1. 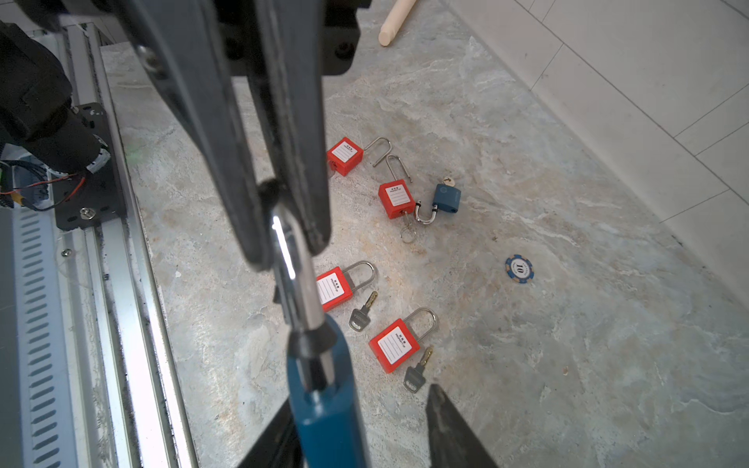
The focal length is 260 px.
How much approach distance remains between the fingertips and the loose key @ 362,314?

0.195 metres

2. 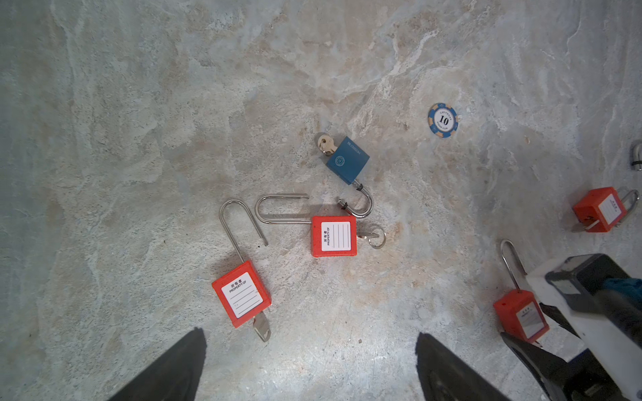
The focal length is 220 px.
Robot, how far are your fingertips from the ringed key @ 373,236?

0.174 metres

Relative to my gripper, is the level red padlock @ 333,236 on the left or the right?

right

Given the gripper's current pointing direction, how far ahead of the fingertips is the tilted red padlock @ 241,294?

0.093 metres

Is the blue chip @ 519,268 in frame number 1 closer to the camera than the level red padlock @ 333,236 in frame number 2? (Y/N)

N

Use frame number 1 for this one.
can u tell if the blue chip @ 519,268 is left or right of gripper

right

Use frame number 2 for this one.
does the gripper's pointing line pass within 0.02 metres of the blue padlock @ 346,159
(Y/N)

N

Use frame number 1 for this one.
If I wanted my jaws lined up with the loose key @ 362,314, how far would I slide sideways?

right by 0.004 metres

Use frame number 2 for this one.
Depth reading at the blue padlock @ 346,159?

0.240 metres

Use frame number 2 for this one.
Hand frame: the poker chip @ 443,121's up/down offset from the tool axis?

up by 0.058 metres

